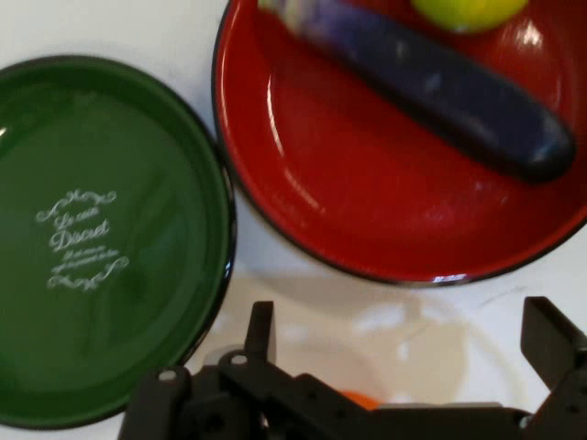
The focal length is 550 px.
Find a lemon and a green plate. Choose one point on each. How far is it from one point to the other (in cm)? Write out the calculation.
Lemon: pixel (459, 16), depth ≈ 31.6 cm
Green plate: pixel (119, 229), depth ≈ 35.9 cm
Gap in the image plane ≈ 23.9 cm
Depth gap = 35.9 − 31.6 = 4.3 cm
Straight-line distance = √(gap in the image plane² + depth gap²) = √(23.9² + 4.3²) = 24.3 cm
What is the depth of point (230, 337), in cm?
34.5
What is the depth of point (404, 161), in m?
0.35
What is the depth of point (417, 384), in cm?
32.8
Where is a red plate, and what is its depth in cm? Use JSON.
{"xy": [361, 187], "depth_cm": 34.7}
